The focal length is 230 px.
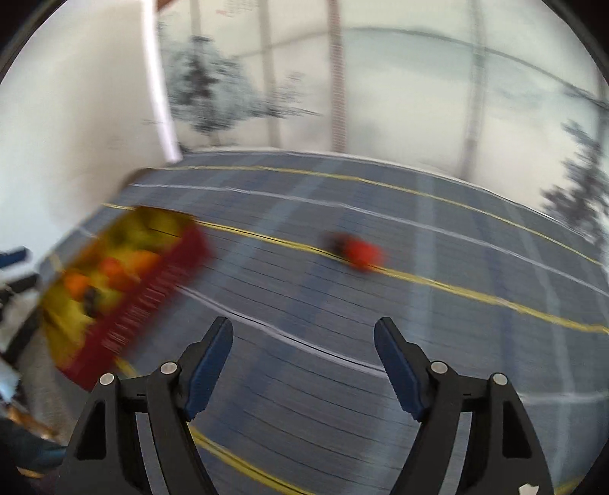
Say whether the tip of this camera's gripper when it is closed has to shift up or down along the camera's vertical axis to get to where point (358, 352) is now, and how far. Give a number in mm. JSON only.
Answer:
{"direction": "down", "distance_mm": 39}

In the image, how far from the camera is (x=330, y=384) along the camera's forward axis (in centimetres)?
15.6

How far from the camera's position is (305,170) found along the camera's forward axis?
46.1 cm

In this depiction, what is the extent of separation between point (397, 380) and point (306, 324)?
125mm

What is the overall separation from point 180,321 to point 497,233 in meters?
0.453

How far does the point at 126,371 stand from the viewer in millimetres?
157

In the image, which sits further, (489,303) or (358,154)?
(358,154)

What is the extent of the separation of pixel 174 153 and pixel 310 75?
136.4 centimetres

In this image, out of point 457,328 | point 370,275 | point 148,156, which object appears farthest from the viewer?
point 148,156

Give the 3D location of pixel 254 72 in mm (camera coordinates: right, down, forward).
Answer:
(-257, -981, 923)

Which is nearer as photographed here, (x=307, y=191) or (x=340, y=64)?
(x=307, y=191)

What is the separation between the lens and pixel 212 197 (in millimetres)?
402

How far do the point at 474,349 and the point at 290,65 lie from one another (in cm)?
114.2

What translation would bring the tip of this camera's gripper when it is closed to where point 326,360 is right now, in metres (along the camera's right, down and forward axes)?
(0.017, 0.043, 0.042)

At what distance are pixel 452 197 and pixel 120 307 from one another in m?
0.511

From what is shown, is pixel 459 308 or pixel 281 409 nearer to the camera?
pixel 281 409

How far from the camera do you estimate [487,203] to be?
0.349 m

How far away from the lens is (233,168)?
1.667 ft

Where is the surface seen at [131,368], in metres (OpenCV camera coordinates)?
(-0.164, 0.104, 0.160)

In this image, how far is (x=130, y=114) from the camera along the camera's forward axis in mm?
1119

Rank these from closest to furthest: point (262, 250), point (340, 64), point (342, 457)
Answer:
point (342, 457) < point (262, 250) < point (340, 64)

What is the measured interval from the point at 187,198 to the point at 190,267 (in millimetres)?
236

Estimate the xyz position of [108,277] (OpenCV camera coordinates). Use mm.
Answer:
(-257, 24, 230)

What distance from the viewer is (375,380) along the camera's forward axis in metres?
0.155

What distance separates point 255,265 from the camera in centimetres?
25.7

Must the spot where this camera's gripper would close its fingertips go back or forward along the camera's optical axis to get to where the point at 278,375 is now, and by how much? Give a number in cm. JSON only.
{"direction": "forward", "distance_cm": 3.4}

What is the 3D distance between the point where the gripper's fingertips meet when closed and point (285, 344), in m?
0.067
